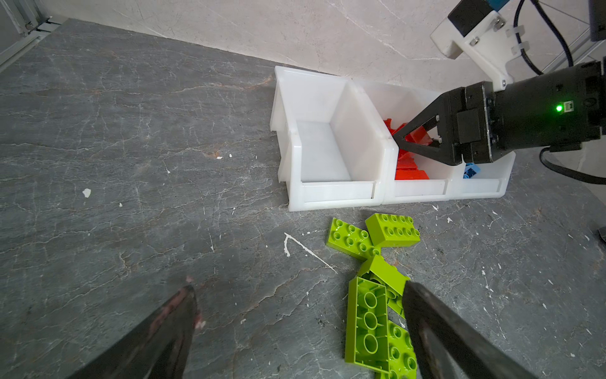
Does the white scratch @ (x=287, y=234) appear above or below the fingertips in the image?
above

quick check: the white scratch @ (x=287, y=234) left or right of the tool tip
left

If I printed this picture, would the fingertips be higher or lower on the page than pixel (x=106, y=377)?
higher

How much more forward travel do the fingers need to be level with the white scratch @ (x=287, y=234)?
~12.7 cm

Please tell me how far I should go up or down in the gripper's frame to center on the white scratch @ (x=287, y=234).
down: 7.2 cm

